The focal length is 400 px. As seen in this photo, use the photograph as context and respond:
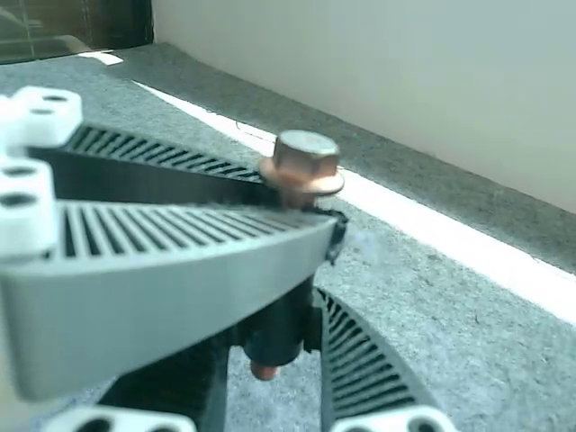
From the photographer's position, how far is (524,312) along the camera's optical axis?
29.7 cm

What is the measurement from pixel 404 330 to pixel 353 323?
17.8cm

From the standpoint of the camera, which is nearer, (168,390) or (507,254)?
(168,390)

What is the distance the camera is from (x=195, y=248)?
0.06 metres

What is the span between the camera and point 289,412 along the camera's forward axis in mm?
217

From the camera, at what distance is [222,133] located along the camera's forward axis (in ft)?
1.55

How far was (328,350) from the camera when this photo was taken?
0.320ft

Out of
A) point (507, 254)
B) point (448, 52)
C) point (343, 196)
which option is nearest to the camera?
point (507, 254)

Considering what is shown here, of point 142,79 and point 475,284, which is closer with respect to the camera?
point 475,284

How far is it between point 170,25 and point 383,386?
2.437 feet

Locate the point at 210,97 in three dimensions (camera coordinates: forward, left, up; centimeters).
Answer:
(55.5, 12.0, 16.2)

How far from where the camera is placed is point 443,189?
0.43 metres

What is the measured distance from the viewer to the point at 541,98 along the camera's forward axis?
1.319 feet

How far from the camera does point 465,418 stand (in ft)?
0.74

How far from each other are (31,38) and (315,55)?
1.392ft

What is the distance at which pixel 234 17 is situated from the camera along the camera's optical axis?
0.60 meters

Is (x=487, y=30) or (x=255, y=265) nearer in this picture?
(x=255, y=265)

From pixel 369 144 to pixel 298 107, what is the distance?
0.13 m

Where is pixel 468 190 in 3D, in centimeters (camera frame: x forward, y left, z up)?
(43.2, -18.0, 2.8)

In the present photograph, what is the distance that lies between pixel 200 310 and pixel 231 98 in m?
0.54

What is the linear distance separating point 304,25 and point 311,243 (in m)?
0.51

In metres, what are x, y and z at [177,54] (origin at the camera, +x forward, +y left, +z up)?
(0.692, 0.205, 0.276)

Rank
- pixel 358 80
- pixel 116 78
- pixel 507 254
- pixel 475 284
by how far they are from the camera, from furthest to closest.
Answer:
pixel 116 78 → pixel 358 80 → pixel 507 254 → pixel 475 284
